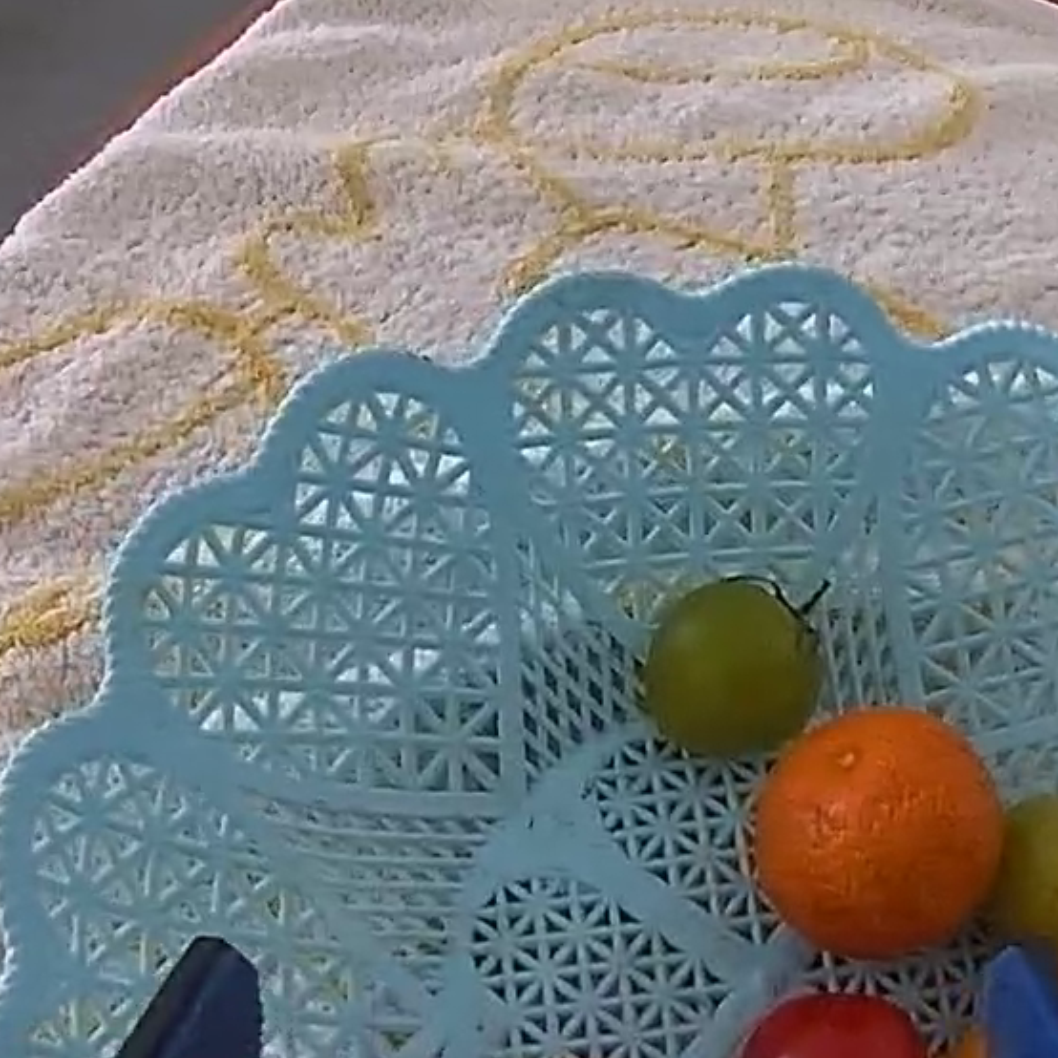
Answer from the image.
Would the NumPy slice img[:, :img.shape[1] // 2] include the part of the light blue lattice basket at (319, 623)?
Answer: yes
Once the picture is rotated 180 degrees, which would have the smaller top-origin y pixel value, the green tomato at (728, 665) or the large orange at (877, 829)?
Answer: the large orange
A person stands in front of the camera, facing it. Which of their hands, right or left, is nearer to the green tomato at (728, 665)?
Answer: left
